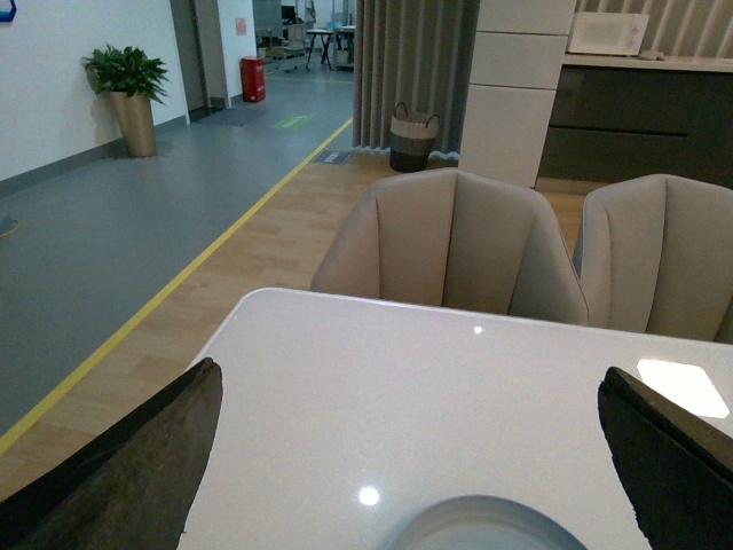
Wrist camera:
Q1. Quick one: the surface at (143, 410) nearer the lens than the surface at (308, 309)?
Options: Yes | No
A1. Yes

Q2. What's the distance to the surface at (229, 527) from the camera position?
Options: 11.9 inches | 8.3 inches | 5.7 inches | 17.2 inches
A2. 17.2 inches

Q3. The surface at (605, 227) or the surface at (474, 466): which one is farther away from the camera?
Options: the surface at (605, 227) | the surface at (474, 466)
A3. the surface at (605, 227)

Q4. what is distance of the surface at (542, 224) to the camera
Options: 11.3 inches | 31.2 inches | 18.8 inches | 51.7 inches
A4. 31.2 inches

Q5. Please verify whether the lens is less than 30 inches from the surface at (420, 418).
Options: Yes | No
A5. Yes

